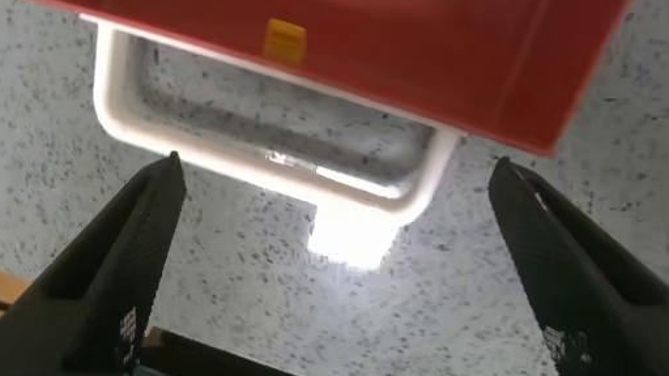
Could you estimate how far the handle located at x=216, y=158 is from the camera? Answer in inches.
7.3
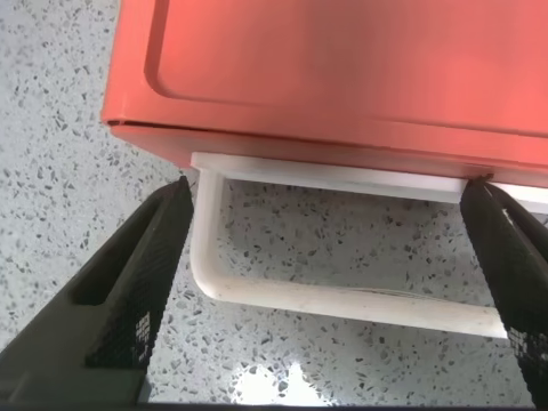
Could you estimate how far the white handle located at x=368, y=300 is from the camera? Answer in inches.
5.2
